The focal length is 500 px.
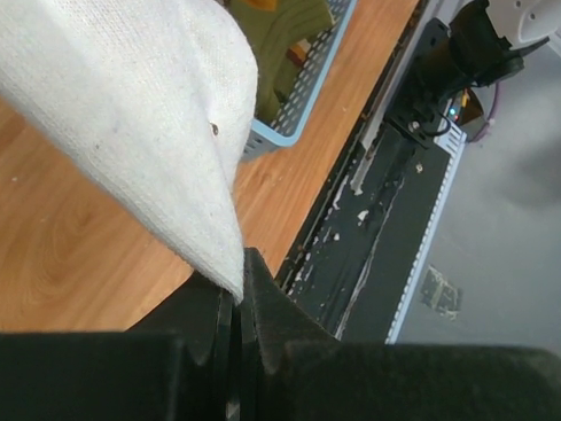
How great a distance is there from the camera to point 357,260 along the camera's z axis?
1.733ft

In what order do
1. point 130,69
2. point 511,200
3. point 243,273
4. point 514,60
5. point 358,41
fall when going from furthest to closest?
1. point 511,200
2. point 358,41
3. point 514,60
4. point 243,273
5. point 130,69

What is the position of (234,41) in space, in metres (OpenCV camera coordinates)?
(-0.012, -0.044, 0.126)

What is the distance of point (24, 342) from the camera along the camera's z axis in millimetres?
33

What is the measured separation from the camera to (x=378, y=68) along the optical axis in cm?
61.9

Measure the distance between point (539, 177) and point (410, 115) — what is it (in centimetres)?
23.9

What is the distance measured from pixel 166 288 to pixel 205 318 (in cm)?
35.0

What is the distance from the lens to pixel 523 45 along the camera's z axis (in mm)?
510

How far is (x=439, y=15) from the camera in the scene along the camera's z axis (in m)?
0.708

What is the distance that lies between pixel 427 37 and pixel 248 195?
1.197ft

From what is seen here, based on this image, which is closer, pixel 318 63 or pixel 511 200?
pixel 318 63

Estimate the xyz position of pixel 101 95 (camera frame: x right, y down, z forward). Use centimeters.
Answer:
(-3.2, -2.0, 8.5)

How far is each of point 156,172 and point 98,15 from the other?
1.20 inches

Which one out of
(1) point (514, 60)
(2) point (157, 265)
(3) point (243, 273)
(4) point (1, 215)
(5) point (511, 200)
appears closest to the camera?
(3) point (243, 273)

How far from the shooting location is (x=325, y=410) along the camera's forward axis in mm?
32

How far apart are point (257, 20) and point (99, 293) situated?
278 millimetres

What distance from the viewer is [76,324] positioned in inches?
14.96

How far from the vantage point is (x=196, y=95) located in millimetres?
108

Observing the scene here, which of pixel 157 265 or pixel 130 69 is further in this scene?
pixel 157 265

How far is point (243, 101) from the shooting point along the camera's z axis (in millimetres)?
131

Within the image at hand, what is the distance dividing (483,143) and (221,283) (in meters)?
0.647

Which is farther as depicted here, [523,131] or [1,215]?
[523,131]

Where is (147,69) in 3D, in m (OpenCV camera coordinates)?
(-0.026, -0.027, 0.093)
